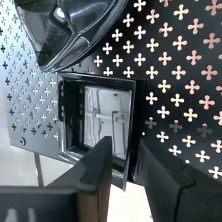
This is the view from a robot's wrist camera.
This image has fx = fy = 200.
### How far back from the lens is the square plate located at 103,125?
Around 14.0 centimetres.

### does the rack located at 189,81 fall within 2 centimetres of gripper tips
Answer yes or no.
No.

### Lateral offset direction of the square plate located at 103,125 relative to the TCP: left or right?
Left.

